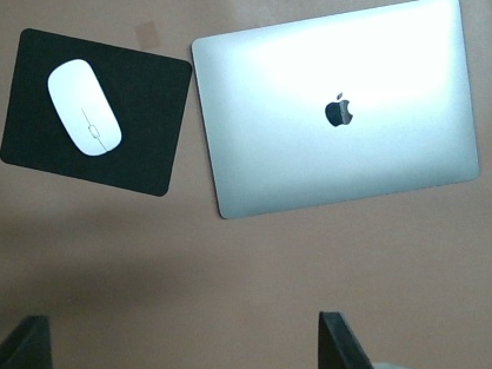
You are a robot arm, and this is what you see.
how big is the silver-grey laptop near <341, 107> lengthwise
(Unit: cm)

approx. 30.4 centimeters

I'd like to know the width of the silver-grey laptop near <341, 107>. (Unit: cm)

approx. 21.1 centimeters

